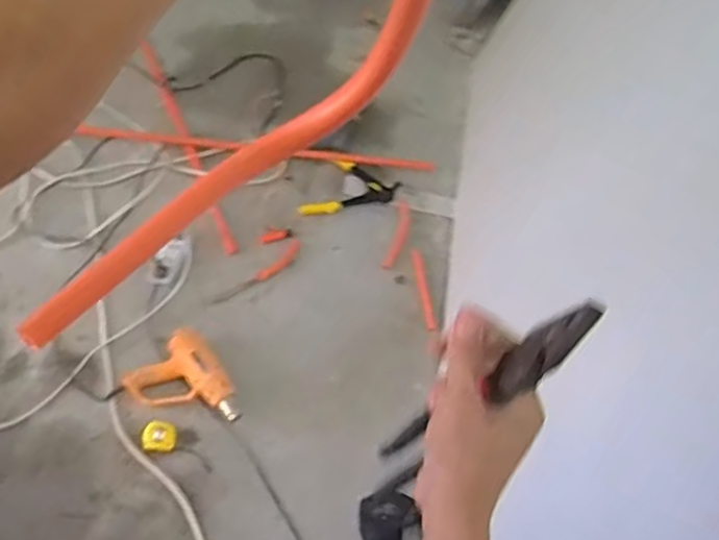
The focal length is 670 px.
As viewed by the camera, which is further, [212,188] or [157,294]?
[157,294]

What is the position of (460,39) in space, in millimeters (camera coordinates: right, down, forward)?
(361, -829, 2422)

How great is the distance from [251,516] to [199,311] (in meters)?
0.507

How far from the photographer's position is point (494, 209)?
1741mm

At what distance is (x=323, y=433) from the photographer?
1533 millimetres

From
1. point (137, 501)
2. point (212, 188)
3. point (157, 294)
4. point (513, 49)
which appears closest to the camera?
point (212, 188)

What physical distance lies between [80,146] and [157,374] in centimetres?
70.0

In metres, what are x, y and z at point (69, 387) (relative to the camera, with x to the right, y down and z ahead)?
(-0.667, 0.270, 1.550)

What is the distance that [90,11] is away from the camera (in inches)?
9.73

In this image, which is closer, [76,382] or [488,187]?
[76,382]

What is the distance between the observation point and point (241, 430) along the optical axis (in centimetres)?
155.5

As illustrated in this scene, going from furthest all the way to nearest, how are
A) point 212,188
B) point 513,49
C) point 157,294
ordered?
point 513,49
point 157,294
point 212,188

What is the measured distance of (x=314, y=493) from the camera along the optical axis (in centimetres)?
149.2

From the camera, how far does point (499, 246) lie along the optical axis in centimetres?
169.6

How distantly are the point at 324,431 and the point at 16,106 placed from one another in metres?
1.351

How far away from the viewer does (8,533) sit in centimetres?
141.2

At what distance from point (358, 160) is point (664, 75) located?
88.6 cm

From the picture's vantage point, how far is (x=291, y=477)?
1504 millimetres

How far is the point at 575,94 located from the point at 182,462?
122.1cm

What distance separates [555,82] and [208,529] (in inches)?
51.41

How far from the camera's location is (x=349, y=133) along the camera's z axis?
77.76 inches

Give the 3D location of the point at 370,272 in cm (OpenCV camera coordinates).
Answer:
(2.8, 0.7, 174.5)

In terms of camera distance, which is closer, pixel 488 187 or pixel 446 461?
pixel 446 461
